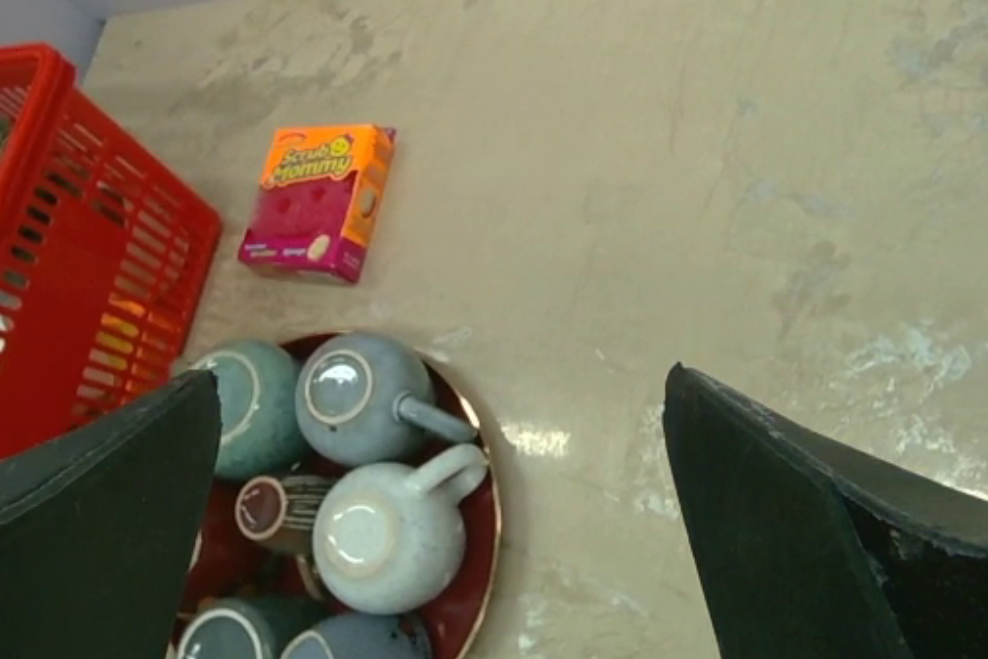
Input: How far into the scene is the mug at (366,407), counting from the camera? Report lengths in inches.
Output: About 20.2 in.
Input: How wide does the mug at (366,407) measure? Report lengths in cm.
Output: About 9.7 cm.
